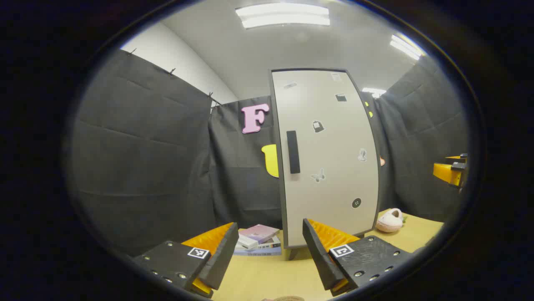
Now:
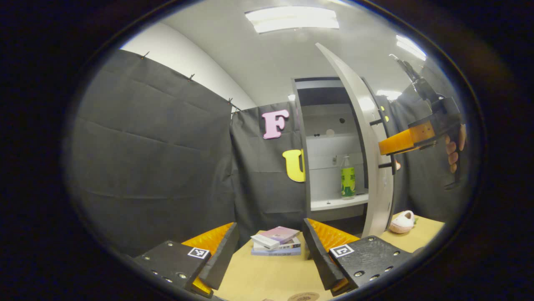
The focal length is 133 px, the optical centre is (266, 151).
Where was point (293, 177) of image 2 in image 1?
[273, 172]
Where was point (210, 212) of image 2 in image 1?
[189, 210]
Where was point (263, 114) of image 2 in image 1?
[243, 108]
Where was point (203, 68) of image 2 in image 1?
[185, 62]
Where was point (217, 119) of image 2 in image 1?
[196, 113]
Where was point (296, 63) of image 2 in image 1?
[281, 58]
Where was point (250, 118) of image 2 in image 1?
[230, 113]
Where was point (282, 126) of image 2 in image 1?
[261, 120]
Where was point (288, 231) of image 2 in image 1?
[267, 230]
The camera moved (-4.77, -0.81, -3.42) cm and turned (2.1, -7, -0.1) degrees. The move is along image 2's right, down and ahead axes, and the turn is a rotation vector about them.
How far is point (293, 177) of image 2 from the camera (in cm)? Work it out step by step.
Same point in image 1: (273, 172)
Lens distortion: small
Without the rotation = (273, 172) rotated by (-2.1, 7, 0.1) degrees = (290, 177)
Parallax in x = 290 - 293 = -3 px, too small to triangulate
Depth by eye ≈ 107.7 cm
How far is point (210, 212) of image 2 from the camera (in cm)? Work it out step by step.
Same point in image 1: (189, 210)
Lens distortion: too large to triangulate
Depth by eye ≈ 87.3 cm
